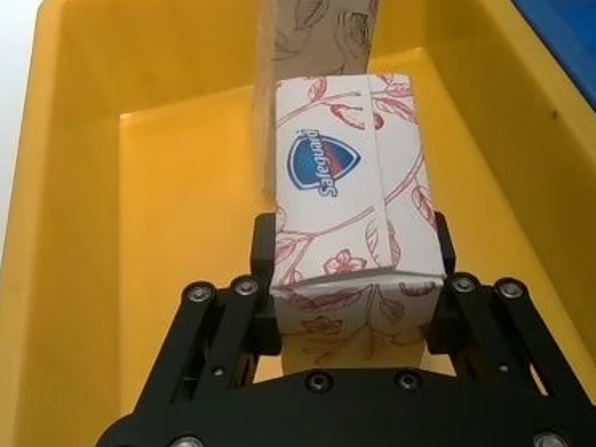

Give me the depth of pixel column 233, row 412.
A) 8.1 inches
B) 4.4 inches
B
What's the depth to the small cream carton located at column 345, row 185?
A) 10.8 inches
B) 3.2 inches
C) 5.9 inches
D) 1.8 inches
C
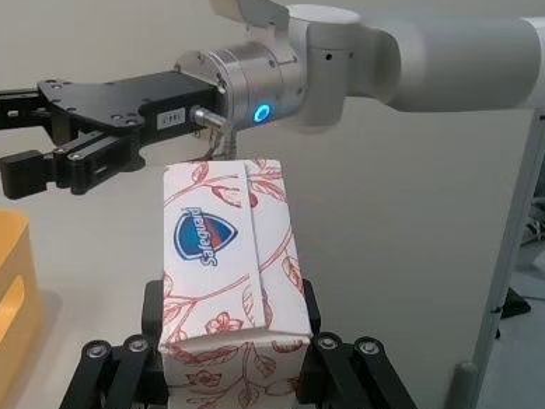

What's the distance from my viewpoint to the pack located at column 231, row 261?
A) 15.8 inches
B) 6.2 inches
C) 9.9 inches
B
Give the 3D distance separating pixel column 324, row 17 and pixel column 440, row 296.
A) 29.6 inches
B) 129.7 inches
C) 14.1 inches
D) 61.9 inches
A
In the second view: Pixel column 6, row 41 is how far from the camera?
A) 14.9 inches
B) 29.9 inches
B
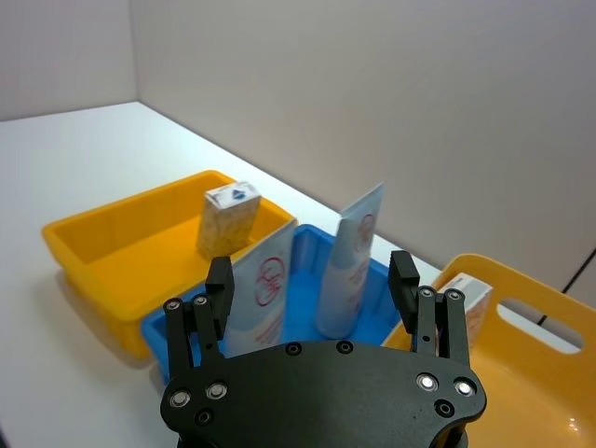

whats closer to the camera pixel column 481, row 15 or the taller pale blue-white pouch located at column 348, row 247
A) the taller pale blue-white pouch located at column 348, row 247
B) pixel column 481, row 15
A
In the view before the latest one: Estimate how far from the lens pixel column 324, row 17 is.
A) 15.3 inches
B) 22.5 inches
A
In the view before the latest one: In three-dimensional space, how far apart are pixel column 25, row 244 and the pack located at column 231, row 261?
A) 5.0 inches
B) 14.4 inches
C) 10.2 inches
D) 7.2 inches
B
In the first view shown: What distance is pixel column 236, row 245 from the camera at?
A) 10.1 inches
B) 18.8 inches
A
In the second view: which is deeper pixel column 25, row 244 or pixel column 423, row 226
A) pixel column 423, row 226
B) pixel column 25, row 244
A
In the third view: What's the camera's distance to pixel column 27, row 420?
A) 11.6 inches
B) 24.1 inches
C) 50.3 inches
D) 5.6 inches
A
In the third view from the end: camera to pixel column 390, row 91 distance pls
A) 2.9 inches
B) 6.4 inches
B
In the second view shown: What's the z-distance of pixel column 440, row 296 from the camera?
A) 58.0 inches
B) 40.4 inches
B
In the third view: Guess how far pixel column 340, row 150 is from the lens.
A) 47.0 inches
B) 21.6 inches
B
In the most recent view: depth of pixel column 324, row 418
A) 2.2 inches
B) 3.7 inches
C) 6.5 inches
B
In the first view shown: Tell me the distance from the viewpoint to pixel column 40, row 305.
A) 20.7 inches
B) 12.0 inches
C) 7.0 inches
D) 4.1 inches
C
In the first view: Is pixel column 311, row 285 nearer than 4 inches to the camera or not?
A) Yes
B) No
B
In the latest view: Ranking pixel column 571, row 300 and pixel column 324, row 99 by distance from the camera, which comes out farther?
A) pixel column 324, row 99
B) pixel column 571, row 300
A
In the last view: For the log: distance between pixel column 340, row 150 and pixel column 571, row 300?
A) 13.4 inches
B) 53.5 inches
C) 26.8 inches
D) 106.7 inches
A
